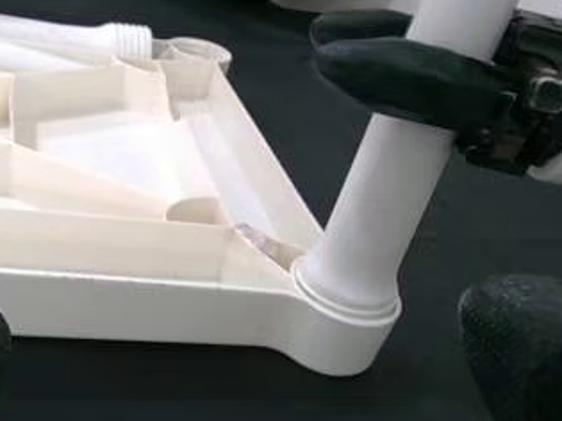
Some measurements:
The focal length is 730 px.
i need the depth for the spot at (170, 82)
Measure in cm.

Somewhere near 53.1 cm.

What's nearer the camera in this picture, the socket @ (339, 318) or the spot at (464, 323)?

The spot at (464, 323) is nearer.

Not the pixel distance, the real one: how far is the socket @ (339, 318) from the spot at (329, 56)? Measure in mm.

Around 115 mm, point to point.

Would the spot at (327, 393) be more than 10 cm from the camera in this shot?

Yes

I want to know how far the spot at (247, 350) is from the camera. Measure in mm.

Close to 337 mm.

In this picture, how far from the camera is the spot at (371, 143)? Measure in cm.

Estimated at 29.4 cm.

